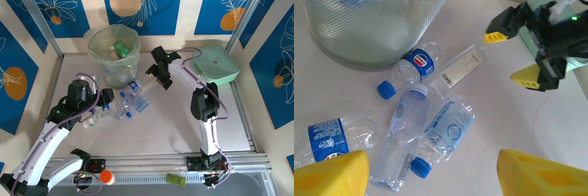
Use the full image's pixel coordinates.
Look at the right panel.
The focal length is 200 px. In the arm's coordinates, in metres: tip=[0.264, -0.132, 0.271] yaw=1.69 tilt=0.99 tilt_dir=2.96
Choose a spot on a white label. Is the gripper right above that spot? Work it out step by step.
White label: at (461, 65)
Where the gripper would land: (365, 180)
Offset right in the picture ≈ 0.152 m
Offset up in the picture ≈ 0.213 m
Picture right, in the arm's axes = (cos(yaw), sin(yaw)) = (cos(1.69), sin(1.69)) = (-0.119, 0.993)
Picture up, in the arm's axes = (-sin(yaw), cos(yaw)) = (-0.993, -0.119)
Move = offset right · picture right + offset up · picture up = 0.152 · (-0.119, 0.993) + 0.213 · (-0.993, -0.119) = (-0.230, 0.126) m
New position = tip + move = (0.264, -0.132) + (-0.230, 0.126) = (0.034, -0.006) m
Distance to move = √((-0.230)² + 0.126²) = 0.262 m
Lined up (within 0.02 m)? 0.262 ≥ 0.02, so no
